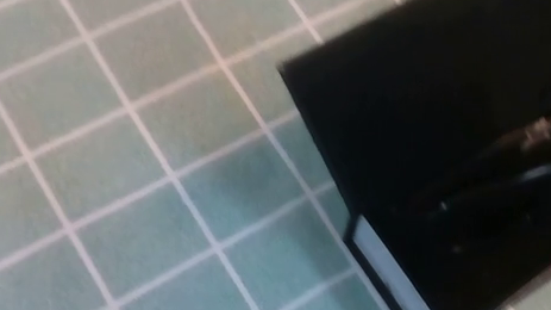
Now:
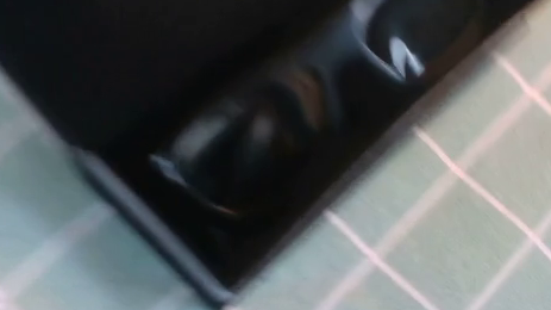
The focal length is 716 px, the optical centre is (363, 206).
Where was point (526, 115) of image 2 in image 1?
out of view
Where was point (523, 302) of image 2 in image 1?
out of view
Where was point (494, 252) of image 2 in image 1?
out of view
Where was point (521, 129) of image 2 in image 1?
out of view
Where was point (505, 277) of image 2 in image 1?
out of view
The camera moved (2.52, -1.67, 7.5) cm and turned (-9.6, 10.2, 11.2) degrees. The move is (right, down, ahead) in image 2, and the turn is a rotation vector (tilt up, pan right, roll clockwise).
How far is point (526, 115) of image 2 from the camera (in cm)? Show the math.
In image 1: out of view, so can't triangulate
Estimated depth ~ 27.4 cm
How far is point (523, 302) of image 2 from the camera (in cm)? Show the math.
In image 1: out of view, so can't triangulate
Estimated depth ~ 25.4 cm
